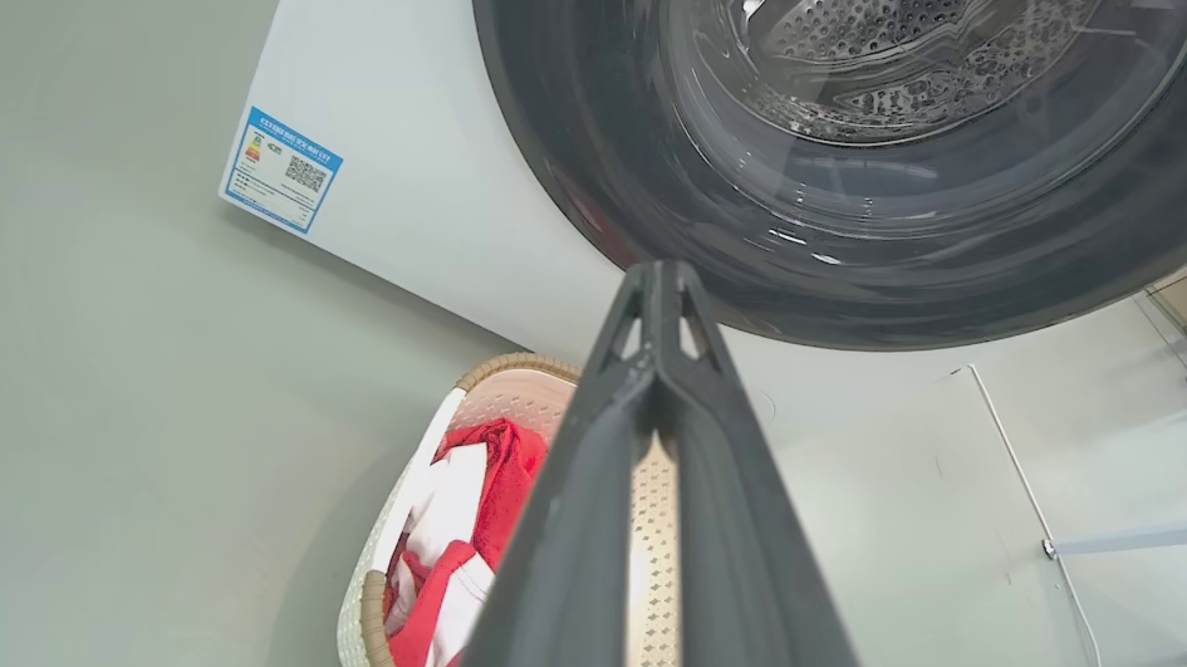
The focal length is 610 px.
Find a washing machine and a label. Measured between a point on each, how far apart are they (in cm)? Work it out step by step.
Washing machine: pixel (905, 47), depth ≈ 39.0 cm
Label: pixel (284, 168), depth ≈ 45.4 cm
Difference in the image plane ≈ 44.5 cm
Depth difference = 45.4 − 39.0 = 6.4 cm
Straight-line distance = √(difference in the image plane² + depth difference²) = √(44.5² + 6.4²) = 45.0 cm
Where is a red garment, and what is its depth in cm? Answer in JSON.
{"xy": [519, 449], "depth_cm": 47.5}
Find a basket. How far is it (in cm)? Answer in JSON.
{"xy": [519, 386], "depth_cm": 47.6}
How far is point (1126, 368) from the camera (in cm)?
223.6
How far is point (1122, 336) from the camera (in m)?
2.48
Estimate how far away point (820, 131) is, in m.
0.43
